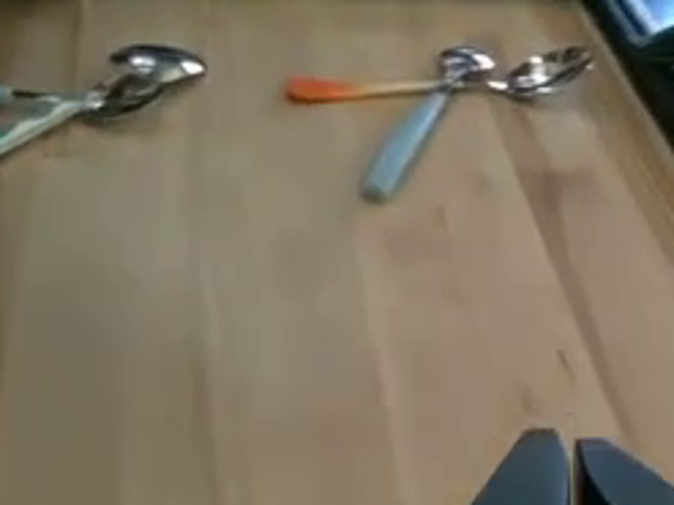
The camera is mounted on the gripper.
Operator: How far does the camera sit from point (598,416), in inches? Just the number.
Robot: 13.1
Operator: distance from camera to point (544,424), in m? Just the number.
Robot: 0.330
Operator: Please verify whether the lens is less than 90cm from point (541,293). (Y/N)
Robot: Y
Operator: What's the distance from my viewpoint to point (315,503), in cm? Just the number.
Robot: 30.3
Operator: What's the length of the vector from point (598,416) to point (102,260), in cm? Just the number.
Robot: 21.2
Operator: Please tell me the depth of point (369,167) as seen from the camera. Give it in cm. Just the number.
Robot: 44.2
